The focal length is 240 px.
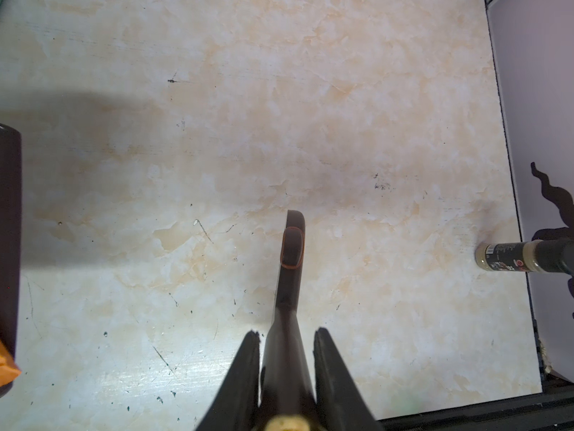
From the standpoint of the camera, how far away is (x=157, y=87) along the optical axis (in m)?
0.31

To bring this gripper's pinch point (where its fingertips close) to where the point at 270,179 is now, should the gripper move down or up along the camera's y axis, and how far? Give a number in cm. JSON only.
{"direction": "up", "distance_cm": 9.3}

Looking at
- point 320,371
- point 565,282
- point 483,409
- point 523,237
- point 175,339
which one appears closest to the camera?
point 320,371

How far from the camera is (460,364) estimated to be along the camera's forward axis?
1.178 feet

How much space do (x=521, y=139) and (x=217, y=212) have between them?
0.59m

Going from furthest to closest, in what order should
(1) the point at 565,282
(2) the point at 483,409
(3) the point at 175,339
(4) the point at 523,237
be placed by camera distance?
(4) the point at 523,237
(1) the point at 565,282
(2) the point at 483,409
(3) the point at 175,339

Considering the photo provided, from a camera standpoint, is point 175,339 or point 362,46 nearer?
point 175,339

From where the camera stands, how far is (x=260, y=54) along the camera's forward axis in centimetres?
34.7

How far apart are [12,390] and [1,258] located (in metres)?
0.19

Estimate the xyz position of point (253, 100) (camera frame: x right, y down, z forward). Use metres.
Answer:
(-0.047, -0.154, 0.337)

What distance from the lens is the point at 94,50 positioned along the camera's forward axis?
11.70 inches

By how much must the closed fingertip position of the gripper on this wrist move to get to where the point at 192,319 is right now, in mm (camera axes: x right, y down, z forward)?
(-110, 68, 192)

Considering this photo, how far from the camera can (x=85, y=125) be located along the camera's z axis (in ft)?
0.94

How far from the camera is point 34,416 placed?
0.815ft

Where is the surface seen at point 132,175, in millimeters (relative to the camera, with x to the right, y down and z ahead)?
(-188, -46, 291)

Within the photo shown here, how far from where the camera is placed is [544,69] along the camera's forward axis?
0.44m

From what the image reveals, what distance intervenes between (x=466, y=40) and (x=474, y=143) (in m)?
0.20

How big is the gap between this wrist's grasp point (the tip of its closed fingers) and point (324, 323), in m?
0.25

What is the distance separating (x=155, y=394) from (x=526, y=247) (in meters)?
0.48

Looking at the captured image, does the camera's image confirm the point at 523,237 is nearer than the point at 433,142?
No

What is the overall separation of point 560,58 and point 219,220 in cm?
63.8

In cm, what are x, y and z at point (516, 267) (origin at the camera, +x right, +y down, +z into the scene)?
(31.5, 6.6, 33.5)

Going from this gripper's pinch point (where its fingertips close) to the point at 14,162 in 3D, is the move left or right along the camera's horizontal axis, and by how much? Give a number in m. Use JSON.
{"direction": "left", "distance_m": 0.182}

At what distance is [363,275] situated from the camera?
1.122ft

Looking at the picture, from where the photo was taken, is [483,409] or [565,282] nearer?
[483,409]

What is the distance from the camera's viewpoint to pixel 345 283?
13.19 inches

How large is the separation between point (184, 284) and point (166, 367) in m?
0.08
